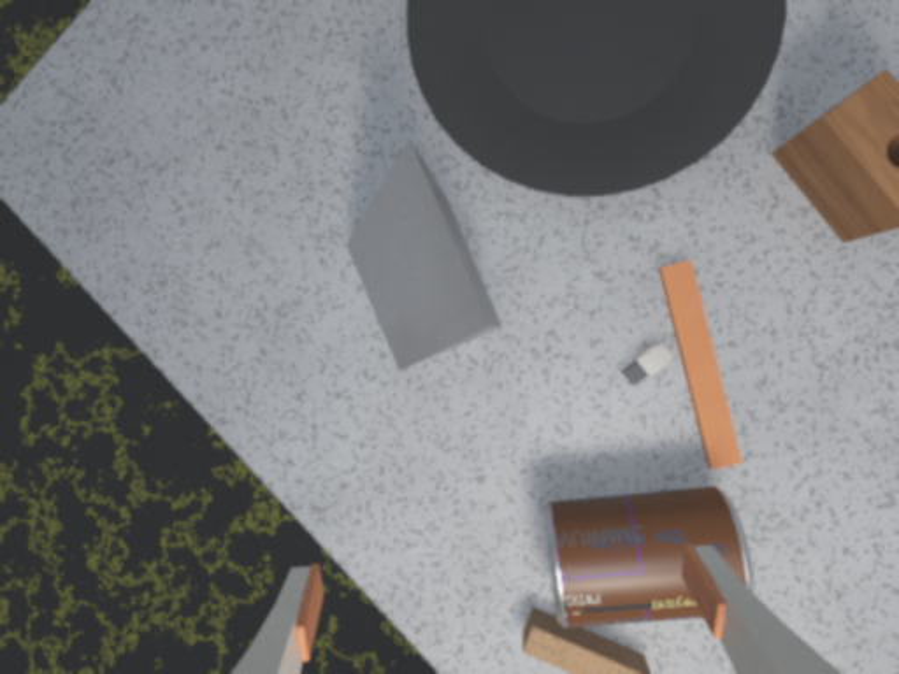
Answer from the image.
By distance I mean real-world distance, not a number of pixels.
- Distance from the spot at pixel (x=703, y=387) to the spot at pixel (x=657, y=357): 3.5 centimetres
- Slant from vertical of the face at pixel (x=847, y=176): 0 degrees
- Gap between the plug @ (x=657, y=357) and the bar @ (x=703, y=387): 0.6 centimetres
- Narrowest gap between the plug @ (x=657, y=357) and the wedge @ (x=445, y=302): 8.4 centimetres
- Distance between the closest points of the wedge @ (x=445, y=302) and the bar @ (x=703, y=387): 10.9 centimetres
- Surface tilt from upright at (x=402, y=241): 29 degrees
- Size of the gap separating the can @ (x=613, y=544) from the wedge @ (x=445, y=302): 11.3 centimetres
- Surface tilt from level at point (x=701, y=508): 60 degrees
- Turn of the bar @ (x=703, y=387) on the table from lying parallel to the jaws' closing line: 79 degrees
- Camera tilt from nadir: 7 degrees
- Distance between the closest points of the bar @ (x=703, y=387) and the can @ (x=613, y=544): 1.4 centimetres
